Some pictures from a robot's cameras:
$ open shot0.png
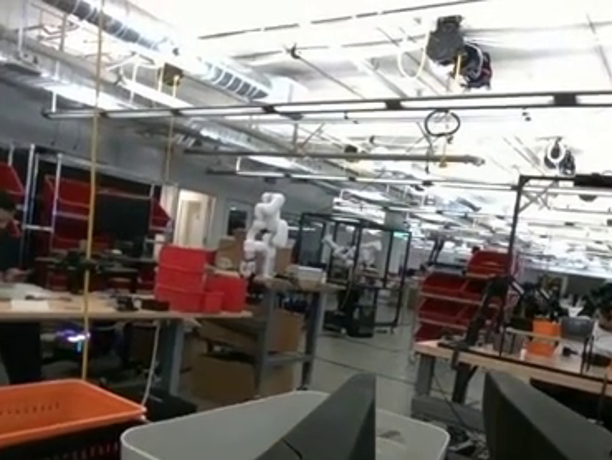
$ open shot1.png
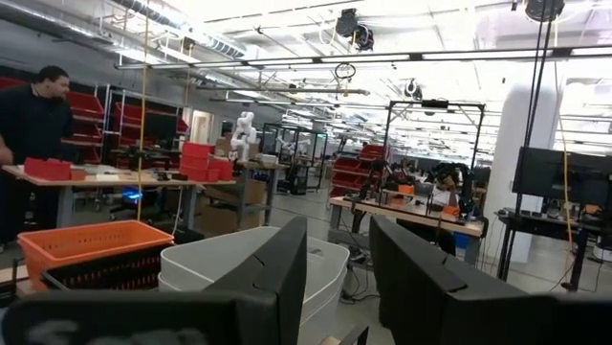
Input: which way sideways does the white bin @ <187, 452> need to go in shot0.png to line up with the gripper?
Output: right
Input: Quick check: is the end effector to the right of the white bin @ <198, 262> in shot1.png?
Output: Yes
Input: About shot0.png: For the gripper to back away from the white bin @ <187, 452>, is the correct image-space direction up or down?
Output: up
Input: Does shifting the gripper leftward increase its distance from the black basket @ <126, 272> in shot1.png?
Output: No
